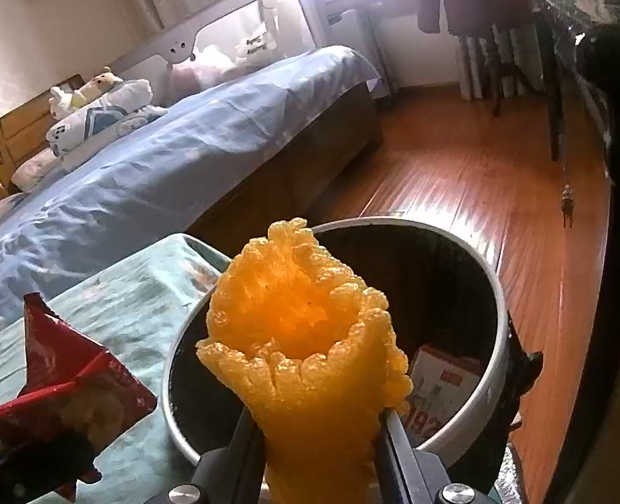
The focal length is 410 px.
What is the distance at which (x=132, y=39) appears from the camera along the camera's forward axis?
3010 millimetres

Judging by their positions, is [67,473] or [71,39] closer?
[67,473]

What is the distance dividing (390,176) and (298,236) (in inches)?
60.96

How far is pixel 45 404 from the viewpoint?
4.55 inches

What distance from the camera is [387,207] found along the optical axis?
140.7 centimetres

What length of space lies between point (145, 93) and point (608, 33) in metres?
2.110

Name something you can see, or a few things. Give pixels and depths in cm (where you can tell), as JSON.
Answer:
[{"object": "yellow foam fruit net", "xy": [308, 374]}, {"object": "red-and-white box", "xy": [442, 388], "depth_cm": 22.2}, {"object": "wrapper", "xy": [65, 381], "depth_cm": 12.9}]

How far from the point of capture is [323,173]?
4.949 ft

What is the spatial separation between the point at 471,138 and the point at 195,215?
4.209ft

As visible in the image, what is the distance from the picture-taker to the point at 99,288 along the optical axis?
46.1cm

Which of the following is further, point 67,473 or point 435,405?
point 435,405

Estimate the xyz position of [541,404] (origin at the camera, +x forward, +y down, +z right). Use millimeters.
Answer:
(606, 255, 409)

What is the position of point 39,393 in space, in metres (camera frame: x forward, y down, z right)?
(0.113, 0.045, -0.093)

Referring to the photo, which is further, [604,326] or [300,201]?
[300,201]

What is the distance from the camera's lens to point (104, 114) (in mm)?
1740

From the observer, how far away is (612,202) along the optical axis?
0.137m

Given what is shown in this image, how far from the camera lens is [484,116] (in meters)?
1.873

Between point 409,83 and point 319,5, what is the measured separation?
982mm
